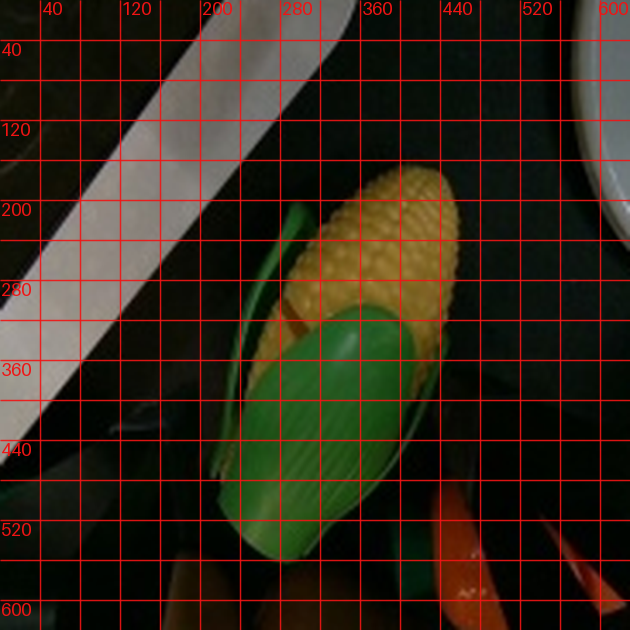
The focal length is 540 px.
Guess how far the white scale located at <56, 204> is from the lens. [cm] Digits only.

12.8

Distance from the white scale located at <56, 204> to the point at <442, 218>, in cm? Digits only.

9.3

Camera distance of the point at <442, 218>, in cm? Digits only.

13.2

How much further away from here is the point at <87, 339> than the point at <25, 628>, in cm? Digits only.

6.7

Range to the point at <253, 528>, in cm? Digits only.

13.0

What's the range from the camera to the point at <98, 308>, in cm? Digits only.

13.2

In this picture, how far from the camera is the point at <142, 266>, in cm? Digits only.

12.9

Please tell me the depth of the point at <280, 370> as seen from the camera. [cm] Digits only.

12.5

